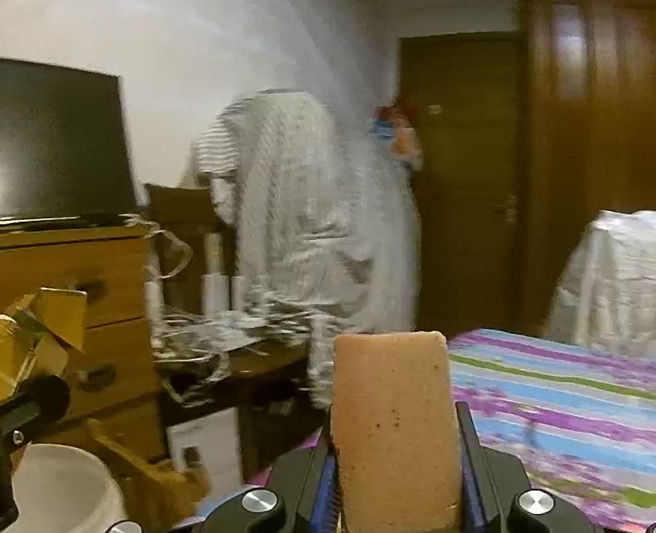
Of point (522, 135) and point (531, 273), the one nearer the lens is point (531, 273).
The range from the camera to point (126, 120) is 4 ft.
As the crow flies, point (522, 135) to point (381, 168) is 3 ft.
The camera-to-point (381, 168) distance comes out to 7 ft.
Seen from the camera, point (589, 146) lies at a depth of 6 ft.
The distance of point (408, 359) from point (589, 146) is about 7 ft.
